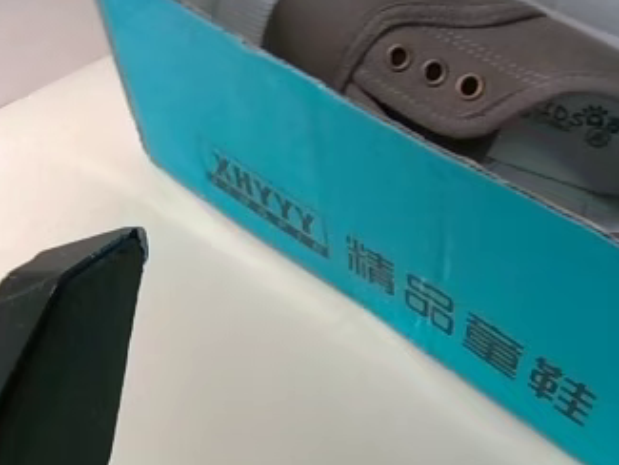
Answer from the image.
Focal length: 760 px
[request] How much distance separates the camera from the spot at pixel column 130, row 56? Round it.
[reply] The depth is 23 centimeters.
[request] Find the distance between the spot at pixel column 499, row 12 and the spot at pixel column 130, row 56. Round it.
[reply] About 11 centimeters, straight-line.
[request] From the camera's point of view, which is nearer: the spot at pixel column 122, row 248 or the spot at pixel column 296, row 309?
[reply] The spot at pixel column 122, row 248, I think.
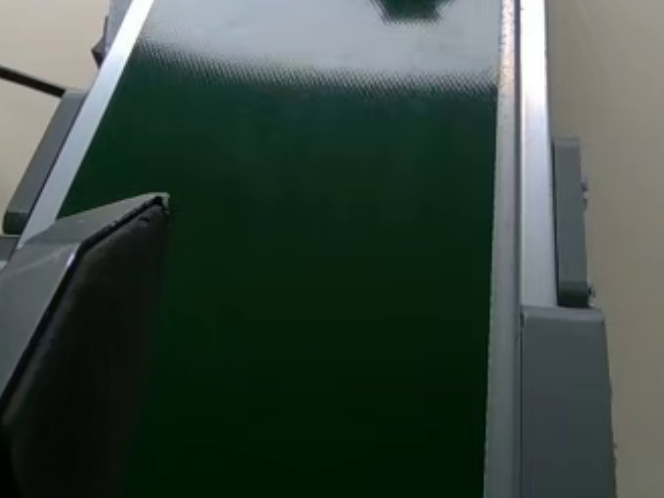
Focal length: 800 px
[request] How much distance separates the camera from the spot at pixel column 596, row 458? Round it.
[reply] The depth is 11 centimeters.
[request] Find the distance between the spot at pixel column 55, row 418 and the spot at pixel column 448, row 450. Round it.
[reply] About 7 centimeters, straight-line.
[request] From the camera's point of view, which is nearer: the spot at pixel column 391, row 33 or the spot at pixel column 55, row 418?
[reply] The spot at pixel column 55, row 418, I think.
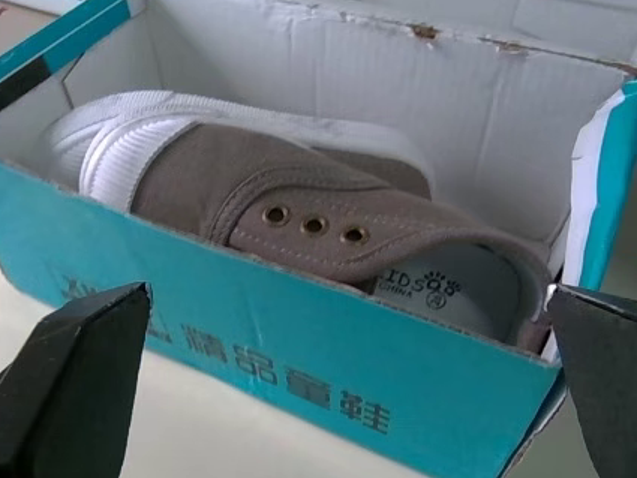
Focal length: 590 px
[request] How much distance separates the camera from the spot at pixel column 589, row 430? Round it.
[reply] The depth is 9 centimeters.
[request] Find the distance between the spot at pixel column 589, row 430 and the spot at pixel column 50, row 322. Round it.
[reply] About 8 centimeters, straight-line.
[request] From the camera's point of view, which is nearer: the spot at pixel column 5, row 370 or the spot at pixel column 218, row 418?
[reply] The spot at pixel column 5, row 370, I think.
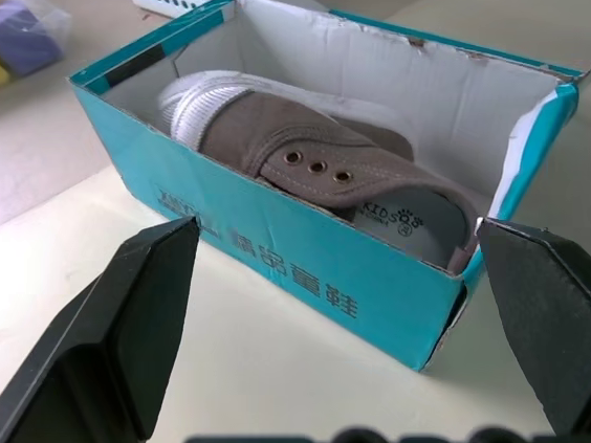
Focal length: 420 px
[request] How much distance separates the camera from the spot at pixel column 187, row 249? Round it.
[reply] The depth is 9 centimeters.
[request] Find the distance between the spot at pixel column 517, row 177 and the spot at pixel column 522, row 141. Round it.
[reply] About 2 centimeters, straight-line.
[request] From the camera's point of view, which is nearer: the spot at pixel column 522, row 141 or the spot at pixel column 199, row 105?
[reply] The spot at pixel column 522, row 141, I think.
